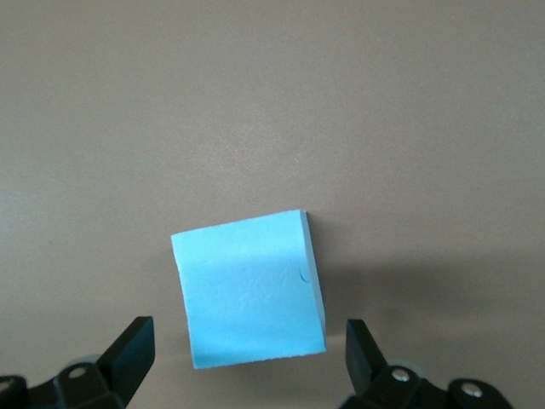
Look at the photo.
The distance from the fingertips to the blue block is 4.2 centimetres.
